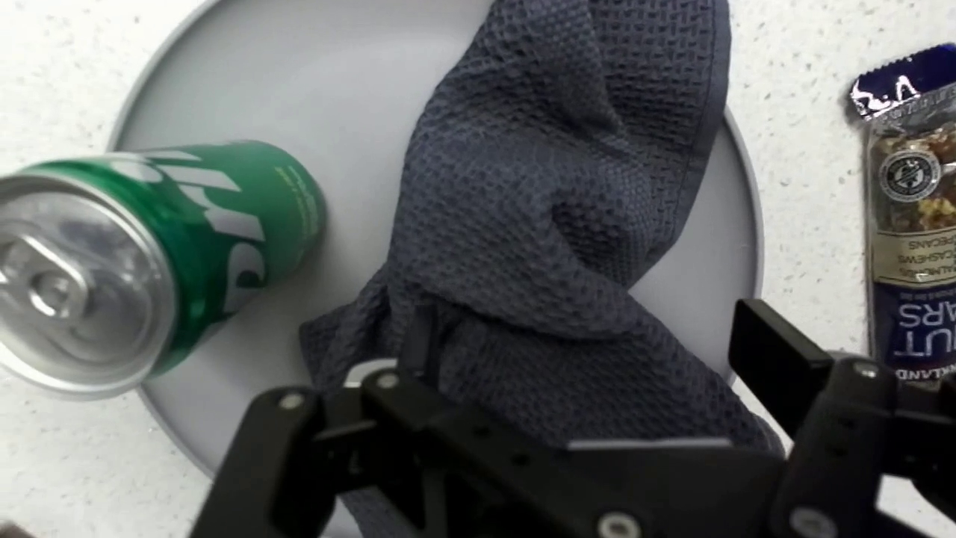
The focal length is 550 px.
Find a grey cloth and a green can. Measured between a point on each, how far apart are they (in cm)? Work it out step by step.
Grey cloth: at (494, 194), depth ≈ 18.4 cm
Green can: at (194, 238), depth ≈ 12.9 cm
Offset in the image plane ≈ 7.4 cm
Depth offset = 18.4 - 12.9 = 5.5 cm
Total distance = sqrt(offset in the image plane^2 + depth offset^2) = sqrt(7.4^2 + 5.5^2) = 9.2 cm
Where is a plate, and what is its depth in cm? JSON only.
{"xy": [336, 75], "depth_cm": 20.8}
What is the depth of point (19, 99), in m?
0.21
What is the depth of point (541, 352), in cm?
20.0
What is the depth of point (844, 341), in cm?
24.8
